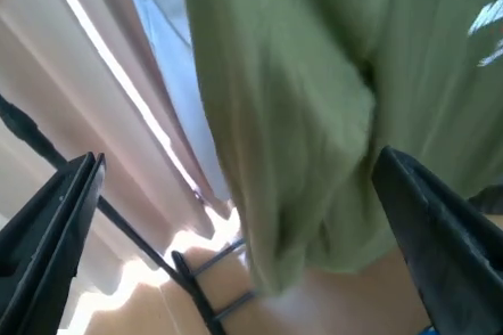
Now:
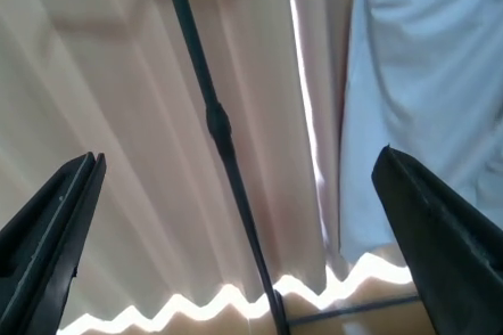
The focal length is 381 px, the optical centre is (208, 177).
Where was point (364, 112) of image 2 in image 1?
[174, 65]
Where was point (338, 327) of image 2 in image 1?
[236, 260]
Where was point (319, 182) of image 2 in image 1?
[164, 141]
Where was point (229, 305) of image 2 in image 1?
[137, 280]
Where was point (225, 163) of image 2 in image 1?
[48, 156]
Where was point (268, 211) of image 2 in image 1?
[134, 183]
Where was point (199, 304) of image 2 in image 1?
[108, 292]
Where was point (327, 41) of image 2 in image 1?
[109, 8]
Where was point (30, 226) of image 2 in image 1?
on the gripper
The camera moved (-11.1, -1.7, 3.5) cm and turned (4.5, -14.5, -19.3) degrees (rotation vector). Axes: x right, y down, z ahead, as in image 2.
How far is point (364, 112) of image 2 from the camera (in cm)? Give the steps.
Match in image 1: (174, 65)
Lens distortion: small
Corrected for the turn = (174, 65) rotated by (-4.5, 14.5, 19.3) degrees = (303, 106)
Shift in x = 303 − 364 = -61 px
Pixels from centre = 303 − 208 = 95 px
Depth = (focal length × move right − pixels from centre × move ahead) / shift = (381 × (-11.1) − 95 × 3.5) / (-61) = (-4229.1 − 332.5) / (-61) = -4561.6 / (-61) = 74.8 cm
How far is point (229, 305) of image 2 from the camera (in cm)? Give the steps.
Match in image 1: (137, 280)
Lens distortion: small
Corrected for the turn = (137, 280) rotated by (-4.5, 14.5, 19.3) degrees = (197, 296)
Shift in x = 197 − 229 = -32 px
Pixels from centre = 197 − 208 = -11 px
Depth = (focal length × move right − pixels from centre × move ahead) / shift = (381 × (-11.1) − (-11) × 3.5) / (-32) = (-4229.1 − (-38.5)) / (-32) = -4190.6 / (-32) = 131.0 cm
